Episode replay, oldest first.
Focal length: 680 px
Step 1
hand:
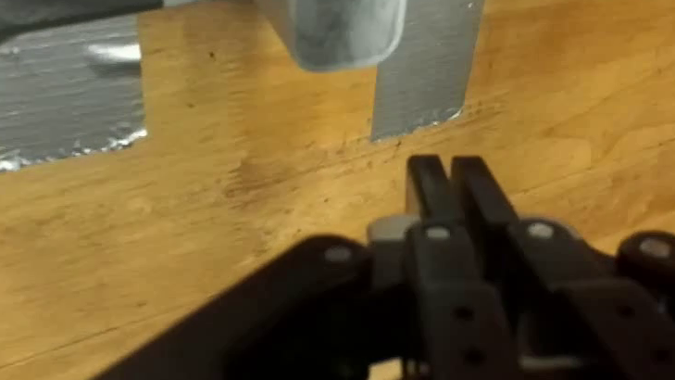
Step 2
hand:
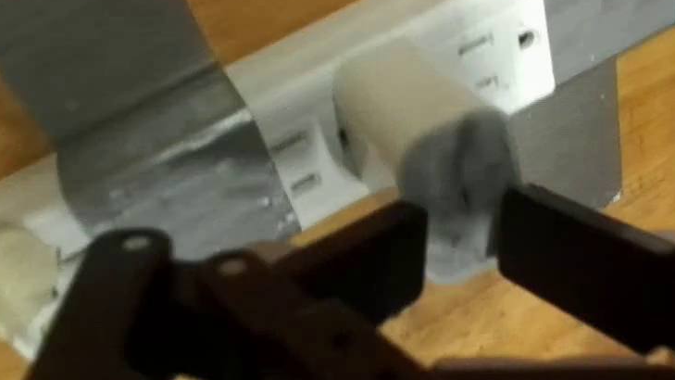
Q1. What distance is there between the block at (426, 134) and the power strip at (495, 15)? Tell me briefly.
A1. Best guess: 6.3cm.

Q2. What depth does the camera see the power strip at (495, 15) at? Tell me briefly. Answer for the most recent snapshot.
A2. Somewhere near 17.9cm.

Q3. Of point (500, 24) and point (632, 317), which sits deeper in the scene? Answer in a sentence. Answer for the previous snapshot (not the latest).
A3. Point (500, 24) lies farther out.

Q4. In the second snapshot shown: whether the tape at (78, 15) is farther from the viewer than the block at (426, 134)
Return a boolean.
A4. True

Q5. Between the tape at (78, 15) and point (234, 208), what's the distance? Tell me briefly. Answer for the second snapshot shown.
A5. Estimated: 5.9cm.

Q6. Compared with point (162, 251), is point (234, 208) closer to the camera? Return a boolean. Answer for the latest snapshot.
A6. False

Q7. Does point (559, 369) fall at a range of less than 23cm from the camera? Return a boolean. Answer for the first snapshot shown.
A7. True

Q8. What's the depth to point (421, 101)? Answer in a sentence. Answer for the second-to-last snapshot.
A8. The camera is 28.5cm from point (421, 101).

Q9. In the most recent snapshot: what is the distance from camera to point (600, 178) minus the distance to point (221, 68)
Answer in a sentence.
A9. Point (600, 178) sits 9.4cm further back.

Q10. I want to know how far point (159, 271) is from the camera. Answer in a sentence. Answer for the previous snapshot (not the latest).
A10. The camera is 26.8cm from point (159, 271).

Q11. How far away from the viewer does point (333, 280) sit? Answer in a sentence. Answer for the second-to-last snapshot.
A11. The depth is 11.3cm.

